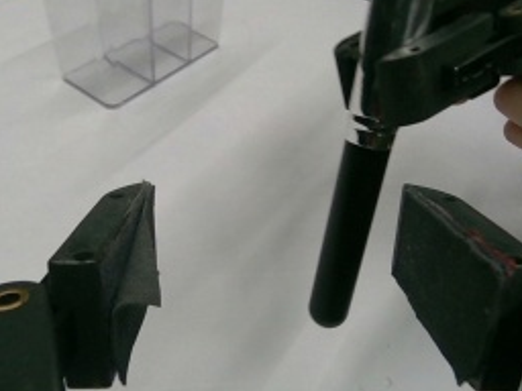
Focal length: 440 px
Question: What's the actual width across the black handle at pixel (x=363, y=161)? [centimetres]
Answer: 1.4 centimetres

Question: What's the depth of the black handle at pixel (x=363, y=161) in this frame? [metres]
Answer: 0.151 metres

